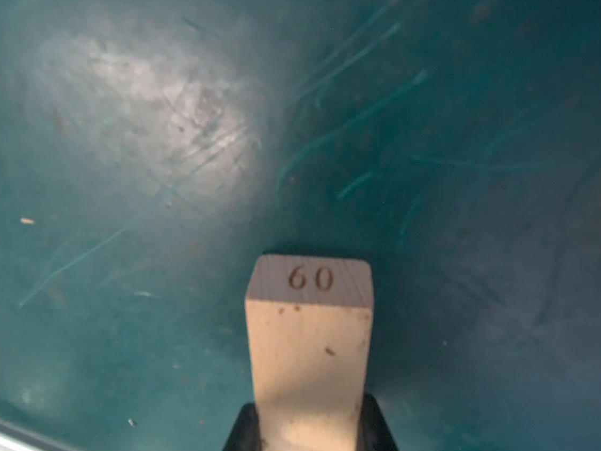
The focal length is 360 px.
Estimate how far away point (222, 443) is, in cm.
12.2
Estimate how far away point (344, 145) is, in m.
0.07
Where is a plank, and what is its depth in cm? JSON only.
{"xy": [307, 295], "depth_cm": 6.8}
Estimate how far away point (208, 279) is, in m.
0.09
